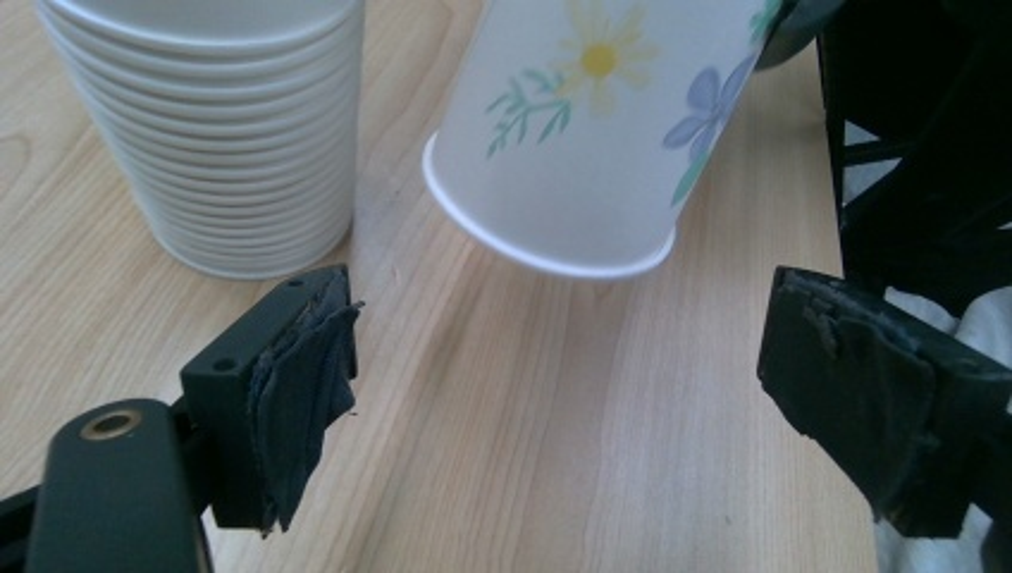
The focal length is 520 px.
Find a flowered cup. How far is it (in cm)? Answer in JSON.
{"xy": [602, 79], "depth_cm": 8.7}
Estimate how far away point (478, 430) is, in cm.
17.6
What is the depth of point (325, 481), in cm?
15.6
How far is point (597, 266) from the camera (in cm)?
10.9
